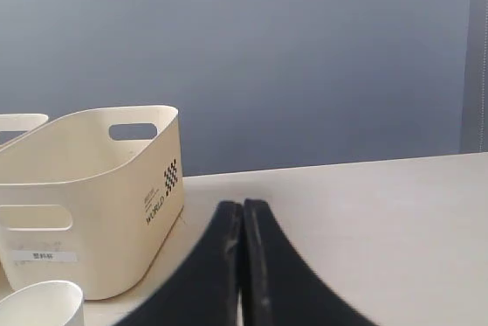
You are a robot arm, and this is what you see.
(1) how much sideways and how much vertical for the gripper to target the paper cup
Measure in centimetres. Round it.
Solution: left 16 centimeters and down 20 centimeters
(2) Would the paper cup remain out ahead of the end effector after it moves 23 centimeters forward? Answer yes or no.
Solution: no
